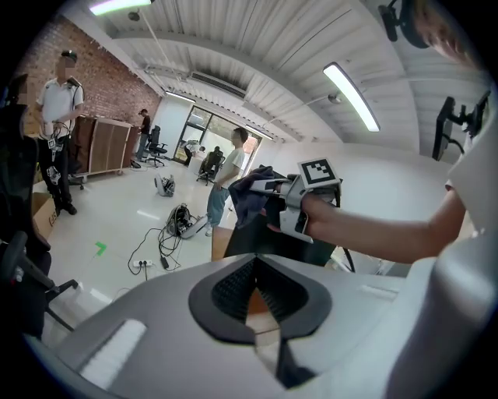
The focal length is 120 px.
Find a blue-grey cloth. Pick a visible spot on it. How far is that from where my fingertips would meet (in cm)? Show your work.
Where the fingertips would meet: pixel (259, 251), depth ≈ 11.0 cm
Blue-grey cloth: pixel (250, 203), depth ≈ 25.8 cm
Ahead = object depth − fingertip depth = 25.8 − 11.0 = 14.8 cm
Right of the fingertips ≈ -1.0 cm
Down from the fingertips ≈ -4.0 cm
Distance = √(ahead² + right² + down²) = √(14.8² + (-1.0)² + (-4.0)²) = 15.4 cm
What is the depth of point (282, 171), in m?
4.476
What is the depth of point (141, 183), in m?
1.969
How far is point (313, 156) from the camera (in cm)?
323.7
